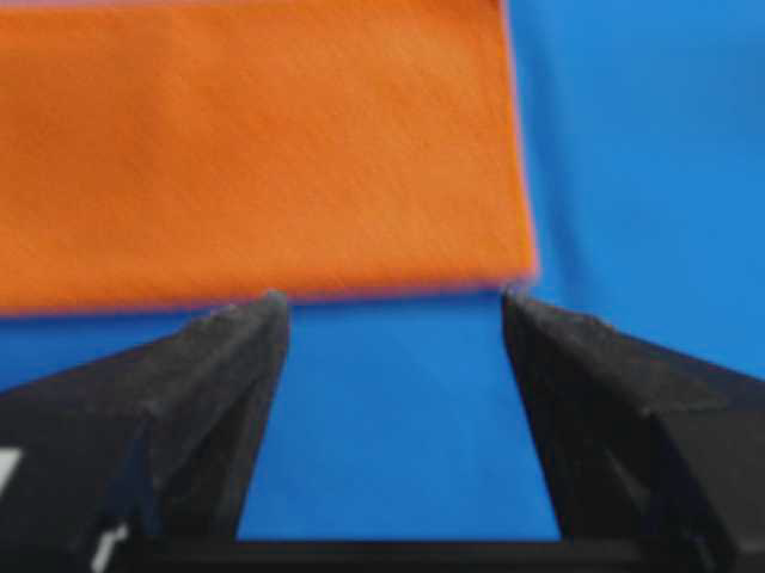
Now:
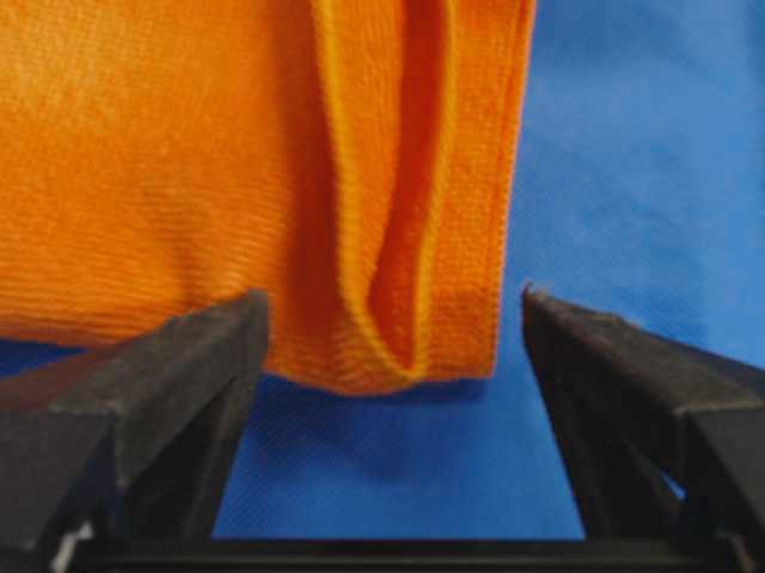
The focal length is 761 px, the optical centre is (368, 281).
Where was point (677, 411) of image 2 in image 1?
on the gripper
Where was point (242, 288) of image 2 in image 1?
moved
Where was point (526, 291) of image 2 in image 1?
moved
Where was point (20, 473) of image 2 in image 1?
on the gripper
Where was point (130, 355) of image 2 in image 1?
on the gripper
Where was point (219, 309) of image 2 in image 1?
on the gripper
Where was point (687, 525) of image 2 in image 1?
on the gripper
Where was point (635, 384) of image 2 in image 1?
on the gripper
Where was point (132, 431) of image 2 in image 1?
on the gripper
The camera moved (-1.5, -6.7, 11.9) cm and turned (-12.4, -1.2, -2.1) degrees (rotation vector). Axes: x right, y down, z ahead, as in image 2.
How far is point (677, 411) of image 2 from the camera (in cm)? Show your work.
In image 1: it moves with the camera, so can't triangulate
Depth ≈ 9.6 cm
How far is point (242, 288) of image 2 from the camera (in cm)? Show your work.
In image 1: it moved, so can't triangulate
Depth ≈ 15.7 cm
